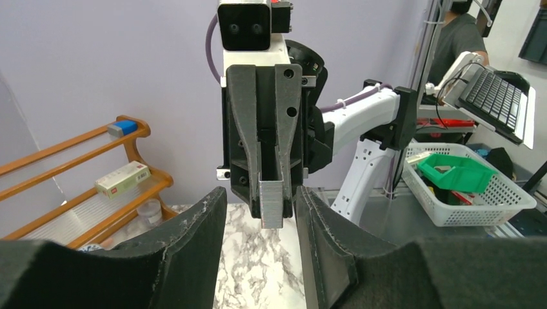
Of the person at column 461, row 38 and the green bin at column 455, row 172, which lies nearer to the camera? It looks like the green bin is nearer.
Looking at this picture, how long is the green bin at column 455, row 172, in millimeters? 215 mm, roughly.
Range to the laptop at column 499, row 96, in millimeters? Around 667 mm.
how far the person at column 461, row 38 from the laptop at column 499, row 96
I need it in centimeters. Approximately 85.1 cm.
